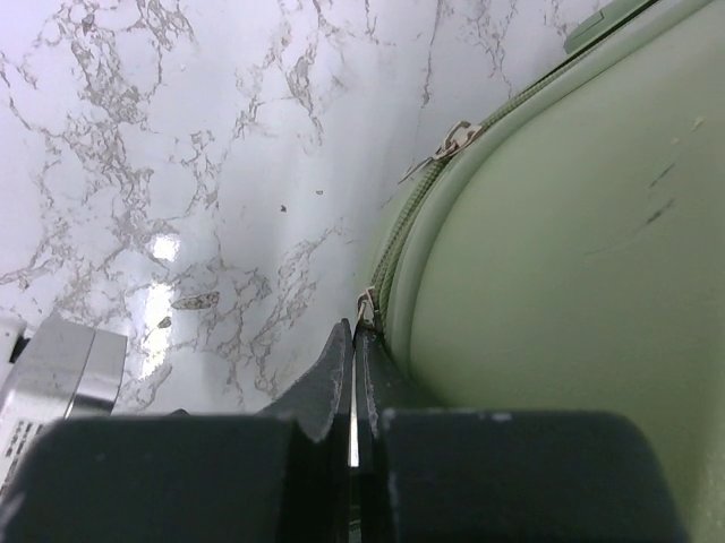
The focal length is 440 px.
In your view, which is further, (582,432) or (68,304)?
(68,304)

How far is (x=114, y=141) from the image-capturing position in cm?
23.3

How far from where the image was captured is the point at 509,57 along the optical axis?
265 millimetres

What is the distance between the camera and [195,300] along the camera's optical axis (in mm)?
250

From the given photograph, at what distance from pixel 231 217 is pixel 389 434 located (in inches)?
9.03

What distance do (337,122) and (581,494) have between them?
24.4 cm

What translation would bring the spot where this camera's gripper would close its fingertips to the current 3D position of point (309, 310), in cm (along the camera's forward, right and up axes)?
(11.2, -2.8, -0.2)

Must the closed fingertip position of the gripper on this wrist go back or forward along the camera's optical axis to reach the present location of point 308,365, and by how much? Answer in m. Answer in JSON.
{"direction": "forward", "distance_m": 0.116}

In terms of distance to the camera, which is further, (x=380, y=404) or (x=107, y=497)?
(x=380, y=404)

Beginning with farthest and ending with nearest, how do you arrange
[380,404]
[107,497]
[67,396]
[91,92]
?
[91,92] → [67,396] → [380,404] → [107,497]

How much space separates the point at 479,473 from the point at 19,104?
283 mm

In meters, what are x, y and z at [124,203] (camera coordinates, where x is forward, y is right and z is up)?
(0.238, -0.128, 0.038)

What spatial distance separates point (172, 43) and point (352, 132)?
106mm

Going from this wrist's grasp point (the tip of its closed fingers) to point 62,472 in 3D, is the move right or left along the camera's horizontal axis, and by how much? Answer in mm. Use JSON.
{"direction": "left", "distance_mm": 20}

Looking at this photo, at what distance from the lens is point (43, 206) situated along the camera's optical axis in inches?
9.10

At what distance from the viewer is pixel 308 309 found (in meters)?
0.261

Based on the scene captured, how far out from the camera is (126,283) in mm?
242

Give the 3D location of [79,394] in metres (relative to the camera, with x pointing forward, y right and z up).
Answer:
(0.113, -0.072, -0.031)

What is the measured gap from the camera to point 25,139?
22.6 centimetres

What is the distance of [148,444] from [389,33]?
26.6 centimetres

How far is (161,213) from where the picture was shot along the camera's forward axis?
0.241 m

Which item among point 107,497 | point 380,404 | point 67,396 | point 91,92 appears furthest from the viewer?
point 91,92

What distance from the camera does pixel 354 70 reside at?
25.0 cm

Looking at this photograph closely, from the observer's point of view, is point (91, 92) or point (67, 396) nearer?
point (67, 396)

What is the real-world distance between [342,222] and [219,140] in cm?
8.1

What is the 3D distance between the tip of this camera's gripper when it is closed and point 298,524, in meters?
0.104

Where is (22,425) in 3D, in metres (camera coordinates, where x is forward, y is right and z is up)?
(0.109, -0.084, -0.038)
